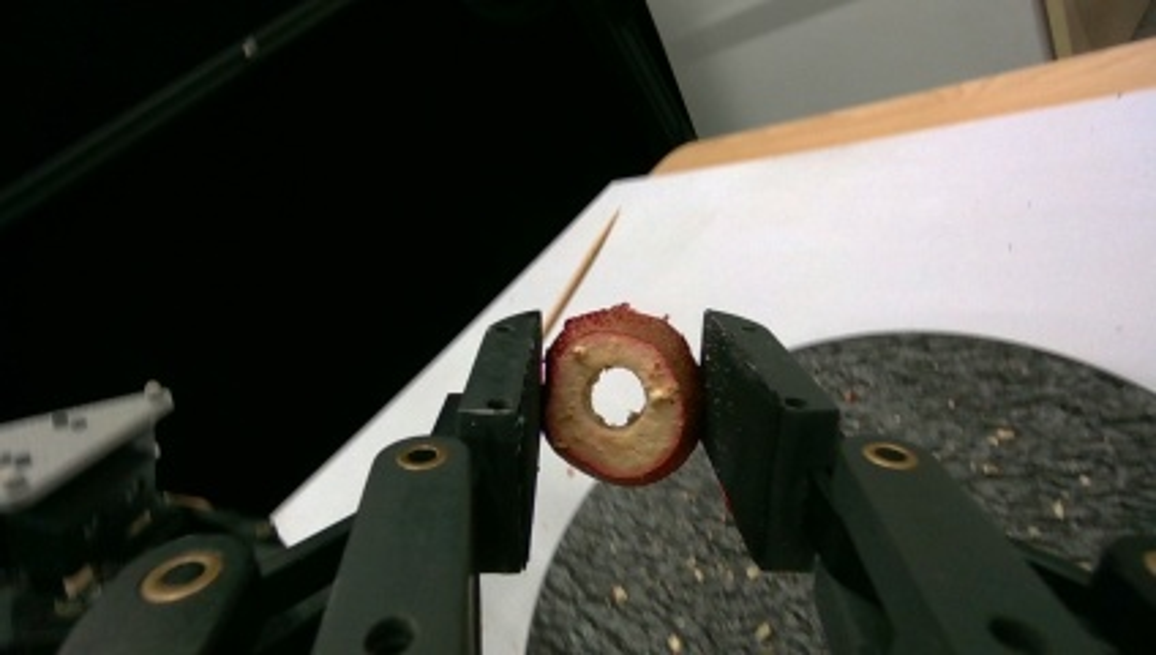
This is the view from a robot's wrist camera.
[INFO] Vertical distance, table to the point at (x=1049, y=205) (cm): 0.0
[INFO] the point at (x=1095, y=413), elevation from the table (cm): 2.0
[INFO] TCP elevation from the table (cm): 12.9
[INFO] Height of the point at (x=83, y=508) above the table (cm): 14.7
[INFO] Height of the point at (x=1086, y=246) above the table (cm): 0.0
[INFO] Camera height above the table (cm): 18.9
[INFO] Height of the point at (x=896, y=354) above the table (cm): 2.0
